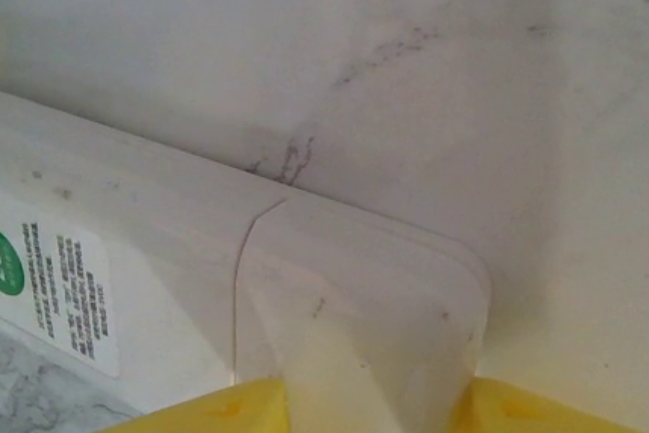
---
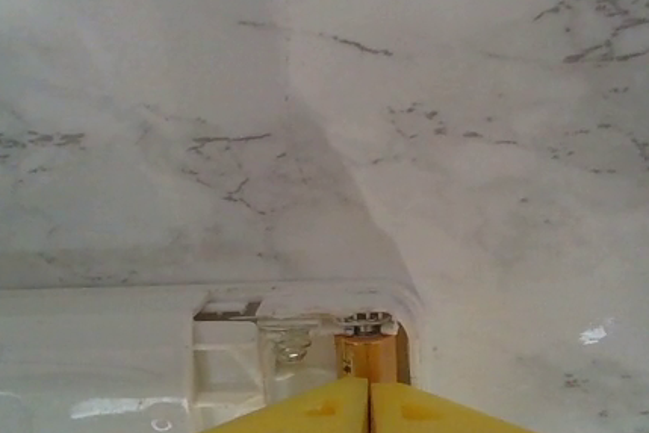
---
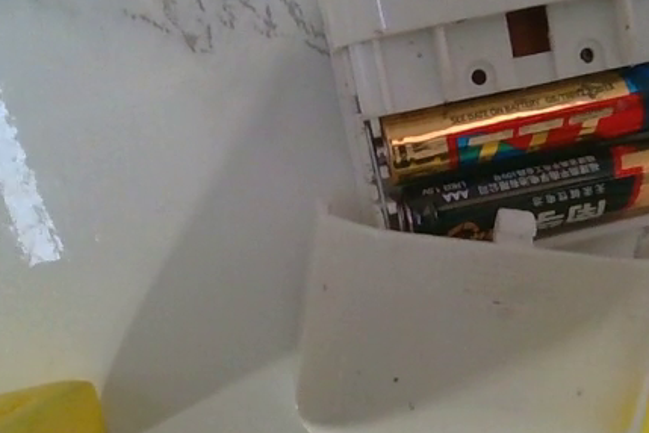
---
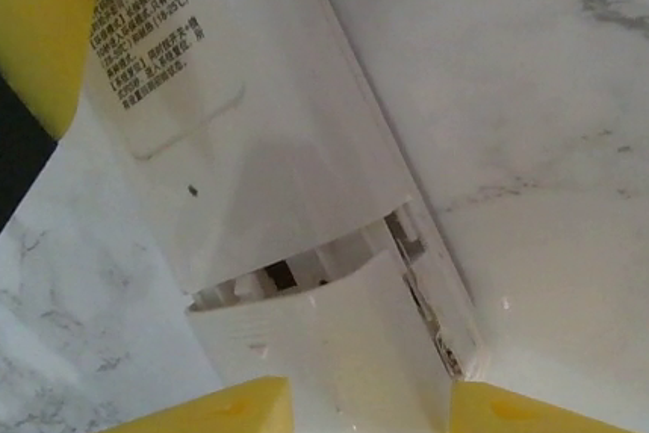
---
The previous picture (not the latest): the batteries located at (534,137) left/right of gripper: Right.
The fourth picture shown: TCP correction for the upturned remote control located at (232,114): Left 2.3 centimetres and up 4.1 centimetres.
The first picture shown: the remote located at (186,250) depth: 9.1 centimetres.
